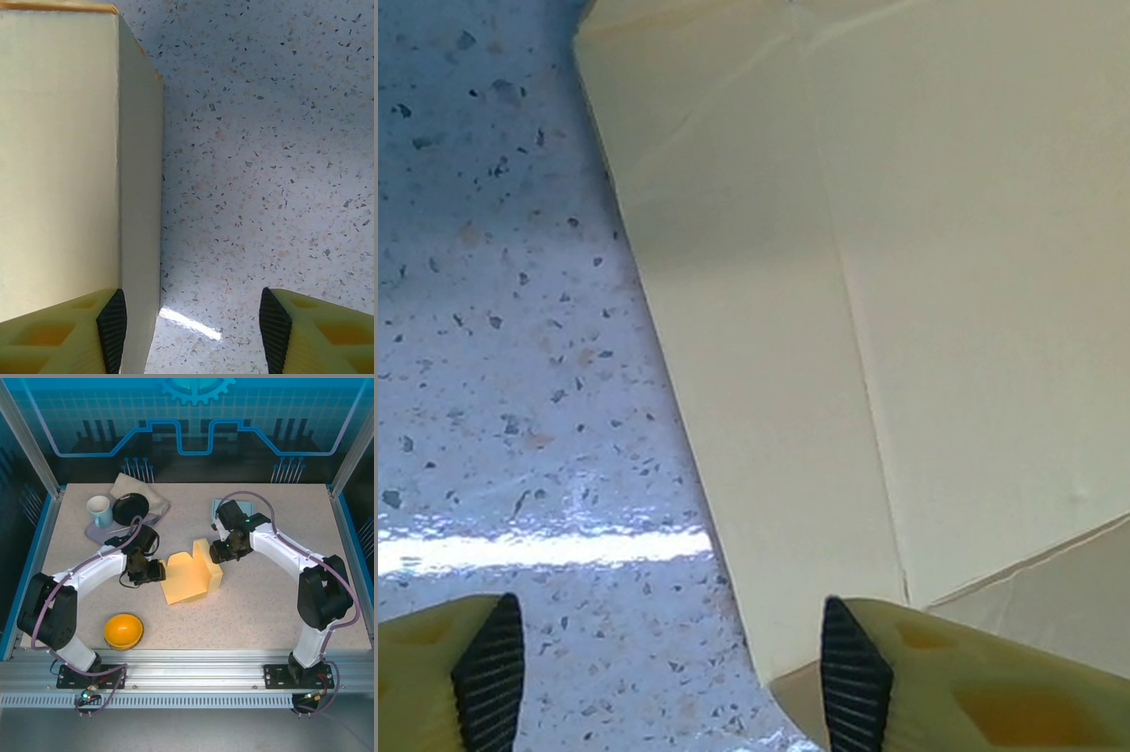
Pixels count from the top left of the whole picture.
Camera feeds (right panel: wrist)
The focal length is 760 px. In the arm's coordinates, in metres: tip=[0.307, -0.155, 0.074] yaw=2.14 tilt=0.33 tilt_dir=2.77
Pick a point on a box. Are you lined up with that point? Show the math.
Box: at (974, 263)
Spot straight below the gripper: (591, 444)
Offset right in the image: about 0.083 m
Offset up in the image: about 0.033 m
Image right, in the arm's axes = (cos(yaw), sin(yaw)) = (cos(2.14), sin(2.14)) = (-0.539, 0.842)
Image up, in the arm's axes = (-sin(yaw), cos(yaw)) = (-0.842, -0.539)
Move = offset right * image right + offset up * image up = 0.083 * (-0.539, 0.842) + 0.033 * (-0.842, -0.539) = (-0.073, 0.052) m
Target = tip + move = (0.307, -0.155) + (-0.073, 0.052) = (0.234, -0.103) m
Distance to move = sqrt((-0.073)^2 + 0.052^2) = 0.090 m
Lined up (within 0.02 m)? 0.090 >= 0.02, so no
